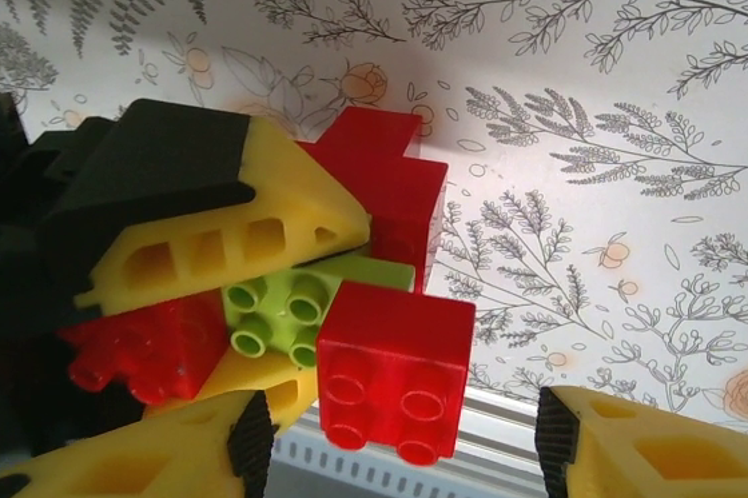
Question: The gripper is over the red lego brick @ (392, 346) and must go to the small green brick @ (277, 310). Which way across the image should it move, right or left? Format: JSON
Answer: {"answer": "left"}

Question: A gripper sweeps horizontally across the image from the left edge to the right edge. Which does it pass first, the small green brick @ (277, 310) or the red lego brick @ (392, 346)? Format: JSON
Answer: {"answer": "the small green brick"}

